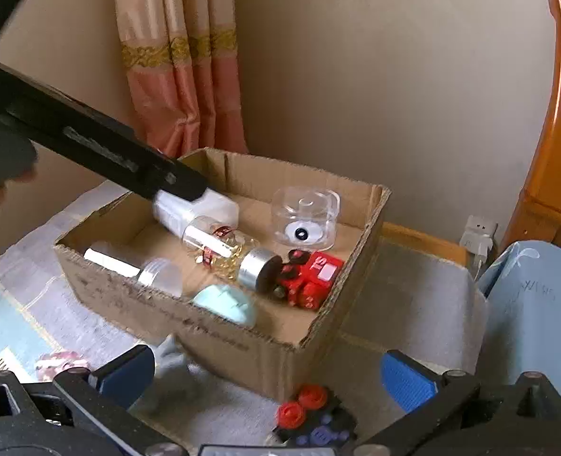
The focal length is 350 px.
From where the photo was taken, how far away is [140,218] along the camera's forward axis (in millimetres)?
391

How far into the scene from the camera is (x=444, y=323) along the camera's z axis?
0.318 metres

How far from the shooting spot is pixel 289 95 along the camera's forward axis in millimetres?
937

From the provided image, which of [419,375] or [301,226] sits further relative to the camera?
[301,226]

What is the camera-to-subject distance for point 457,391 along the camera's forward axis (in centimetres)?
7.5

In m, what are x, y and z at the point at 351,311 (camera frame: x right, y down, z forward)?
(0.069, 0.080, 0.331)

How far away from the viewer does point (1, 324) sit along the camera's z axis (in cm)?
29.5

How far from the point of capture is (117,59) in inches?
26.68

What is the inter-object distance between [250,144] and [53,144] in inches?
38.84

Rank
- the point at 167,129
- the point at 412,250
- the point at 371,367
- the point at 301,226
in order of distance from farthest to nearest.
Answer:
the point at 167,129, the point at 412,250, the point at 301,226, the point at 371,367

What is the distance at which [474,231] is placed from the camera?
2.840ft

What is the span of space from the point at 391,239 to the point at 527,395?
14.45 inches

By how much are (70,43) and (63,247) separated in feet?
1.779

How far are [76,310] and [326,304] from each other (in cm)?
26.0

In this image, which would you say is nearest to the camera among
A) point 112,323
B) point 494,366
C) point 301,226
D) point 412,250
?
point 112,323

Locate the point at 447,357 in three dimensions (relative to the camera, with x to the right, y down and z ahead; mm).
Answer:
(156, 115, 284)

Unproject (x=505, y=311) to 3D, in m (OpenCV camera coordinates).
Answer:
(0.405, 0.136, 0.526)

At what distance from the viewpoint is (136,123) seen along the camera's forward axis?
795 mm

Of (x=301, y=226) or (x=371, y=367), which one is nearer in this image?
(x=371, y=367)

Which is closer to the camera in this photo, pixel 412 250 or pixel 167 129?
pixel 412 250

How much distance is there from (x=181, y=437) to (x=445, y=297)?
29.3 centimetres

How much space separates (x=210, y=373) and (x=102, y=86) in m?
0.684

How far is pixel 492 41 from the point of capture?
0.614 metres
